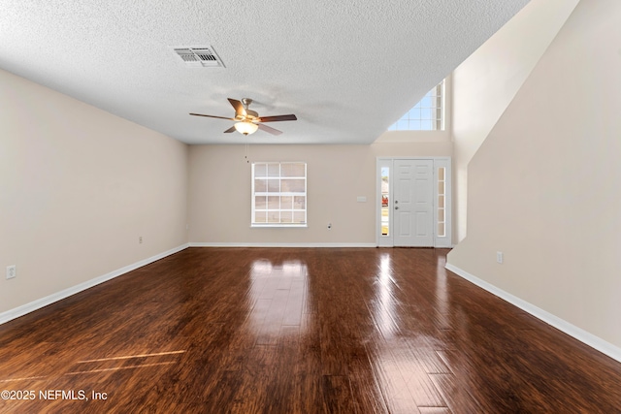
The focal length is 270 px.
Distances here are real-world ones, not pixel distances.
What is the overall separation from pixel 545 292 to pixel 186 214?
623 centimetres

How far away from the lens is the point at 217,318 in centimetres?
252

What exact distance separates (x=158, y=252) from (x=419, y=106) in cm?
641

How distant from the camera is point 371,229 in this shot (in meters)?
6.15

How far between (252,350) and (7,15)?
2.77m

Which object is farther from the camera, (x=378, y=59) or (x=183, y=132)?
(x=183, y=132)

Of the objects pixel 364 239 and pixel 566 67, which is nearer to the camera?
pixel 566 67

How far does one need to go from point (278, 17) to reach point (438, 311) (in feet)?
9.40

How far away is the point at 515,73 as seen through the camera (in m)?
3.76

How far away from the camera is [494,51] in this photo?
4340 mm

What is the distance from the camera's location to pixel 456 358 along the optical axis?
1884mm

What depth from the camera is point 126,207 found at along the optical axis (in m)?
4.20

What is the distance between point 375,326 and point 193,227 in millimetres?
5101

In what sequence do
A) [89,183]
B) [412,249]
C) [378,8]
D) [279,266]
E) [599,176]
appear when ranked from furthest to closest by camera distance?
1. [412,249]
2. [279,266]
3. [89,183]
4. [599,176]
5. [378,8]

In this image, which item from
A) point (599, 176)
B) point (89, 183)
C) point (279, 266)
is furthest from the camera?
point (279, 266)

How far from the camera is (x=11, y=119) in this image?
8.51 ft

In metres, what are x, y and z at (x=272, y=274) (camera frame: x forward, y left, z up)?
(3.96, 0.56, -0.99)

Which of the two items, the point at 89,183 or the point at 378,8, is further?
the point at 89,183

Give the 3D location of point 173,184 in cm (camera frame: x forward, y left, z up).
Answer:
(554, 280, 46)

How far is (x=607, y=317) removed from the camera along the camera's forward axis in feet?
6.48

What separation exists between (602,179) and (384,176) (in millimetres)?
4177

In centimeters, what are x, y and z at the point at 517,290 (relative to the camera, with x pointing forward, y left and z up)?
(286, -219, -88)

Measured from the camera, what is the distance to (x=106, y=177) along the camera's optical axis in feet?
12.4
